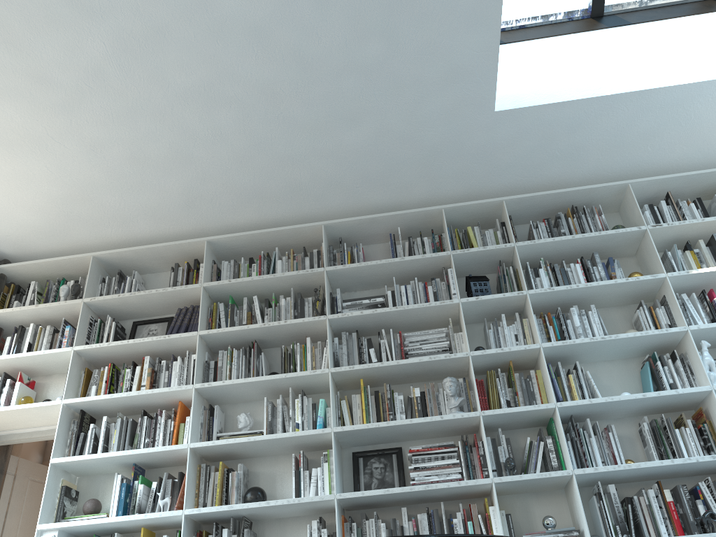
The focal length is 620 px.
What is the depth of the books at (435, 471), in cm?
352.3
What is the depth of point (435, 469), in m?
3.517
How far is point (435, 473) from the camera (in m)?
3.512
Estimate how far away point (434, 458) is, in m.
3.552
